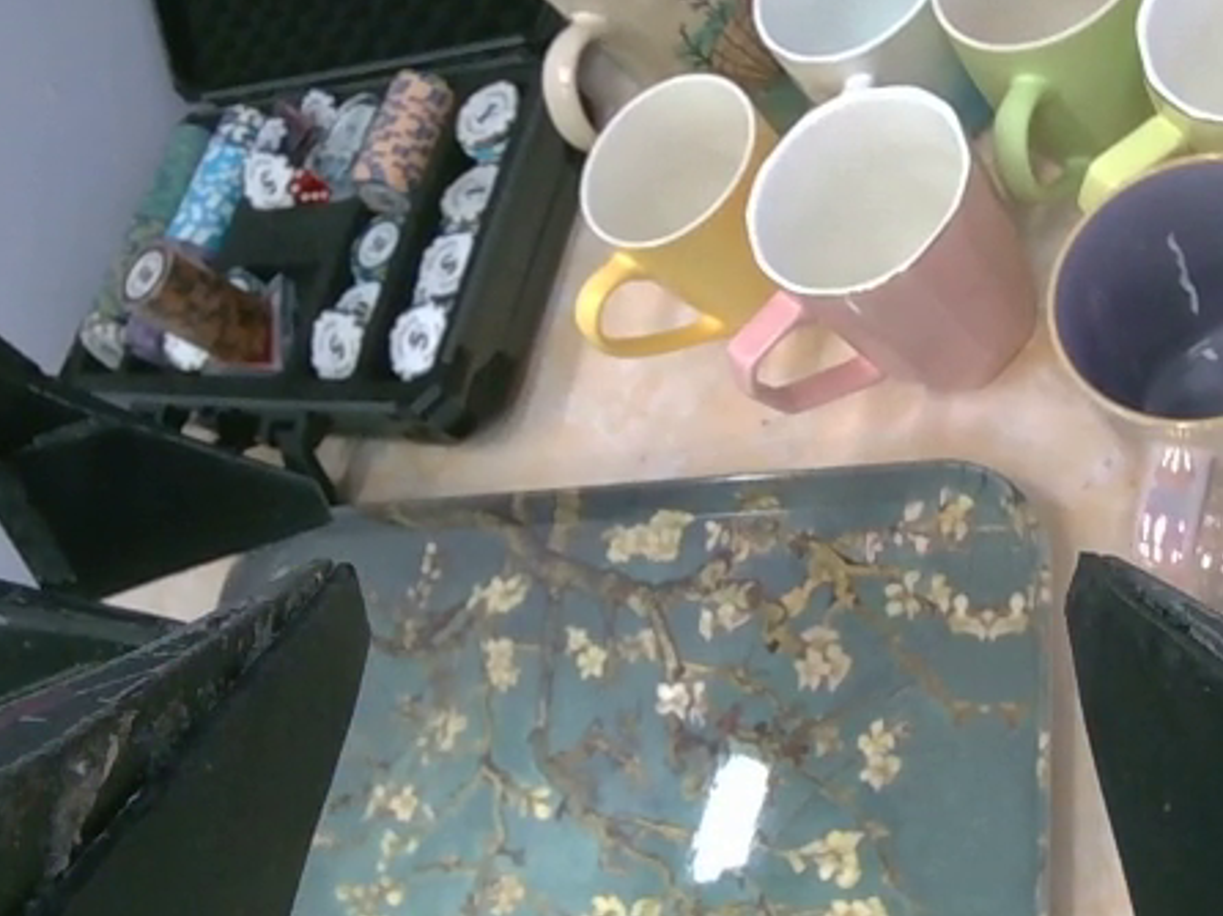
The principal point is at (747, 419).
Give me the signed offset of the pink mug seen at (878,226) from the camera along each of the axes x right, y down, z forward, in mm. (49, -72, 441)
